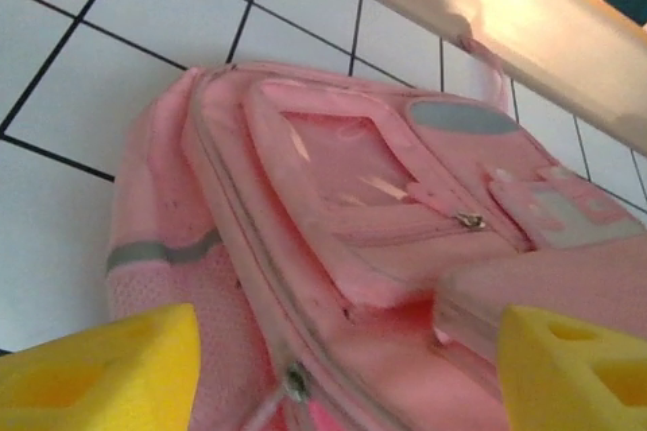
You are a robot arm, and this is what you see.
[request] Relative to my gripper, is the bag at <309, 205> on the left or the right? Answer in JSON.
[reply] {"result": "left"}
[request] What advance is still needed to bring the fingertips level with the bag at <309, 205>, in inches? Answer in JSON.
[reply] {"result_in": 5.1}
